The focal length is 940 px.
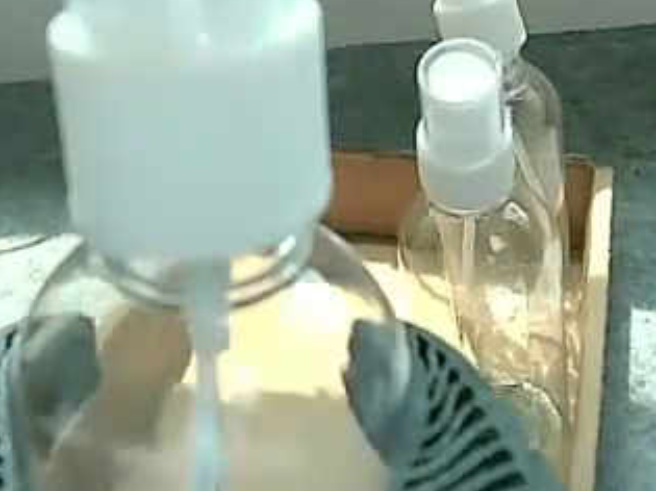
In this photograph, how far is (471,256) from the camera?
0.24 metres

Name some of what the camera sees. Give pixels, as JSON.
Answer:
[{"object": "clear bottle", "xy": [190, 485]}]

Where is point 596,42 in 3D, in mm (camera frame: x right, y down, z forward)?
(125, -95, 441)

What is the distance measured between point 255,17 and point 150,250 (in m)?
0.02

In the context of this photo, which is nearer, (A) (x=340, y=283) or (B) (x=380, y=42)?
(A) (x=340, y=283)

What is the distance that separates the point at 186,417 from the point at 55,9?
17.09 inches

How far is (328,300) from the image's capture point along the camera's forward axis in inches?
3.73

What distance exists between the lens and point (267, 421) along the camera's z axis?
0.300 feet

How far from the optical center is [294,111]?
81 millimetres

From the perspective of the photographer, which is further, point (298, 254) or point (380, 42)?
point (380, 42)

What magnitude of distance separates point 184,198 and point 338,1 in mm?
393

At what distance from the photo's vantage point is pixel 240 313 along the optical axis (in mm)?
89

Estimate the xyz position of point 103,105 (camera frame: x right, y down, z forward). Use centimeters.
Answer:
(-1.9, -1.2, 7.6)

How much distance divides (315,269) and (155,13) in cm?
3.3

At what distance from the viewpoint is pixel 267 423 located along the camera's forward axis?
3.60 inches

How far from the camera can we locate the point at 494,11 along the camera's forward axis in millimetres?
254

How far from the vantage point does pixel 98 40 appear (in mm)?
74

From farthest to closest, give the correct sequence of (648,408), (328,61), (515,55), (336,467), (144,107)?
(328,61)
(648,408)
(515,55)
(336,467)
(144,107)
